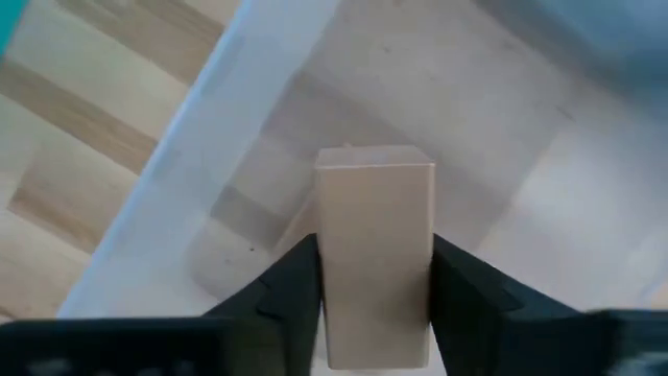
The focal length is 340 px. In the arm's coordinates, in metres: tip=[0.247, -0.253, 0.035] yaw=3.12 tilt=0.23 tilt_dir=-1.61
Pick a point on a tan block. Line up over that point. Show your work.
Tan block: pixel (374, 181)
Going straight down, the gripper lands at: (373, 246)
Gap right in the image ≈ -0.003 m
Gap up in the image ≈ 0.024 m
Image right, in the arm's axes = (cos(yaw), sin(yaw)) = (cos(3.12), sin(3.12)) = (-1.000, 0.022)
Image up, in the arm's axes = (-sin(yaw), cos(yaw)) = (-0.022, -1.000)
Move = gap right · image right + gap up · image up = -0.003 · (-1.000, 0.022) + 0.024 · (-0.022, -1.000) = (0.002, -0.024) m
Target = tip + move = (0.247, -0.253) + (0.002, -0.024) = (0.249, -0.277) m
Length of the move = √(0.002² + (-0.024)²) = 0.024 m
Lined up before the move (within 0.02 m)? 0.024 ≥ 0.02, so no
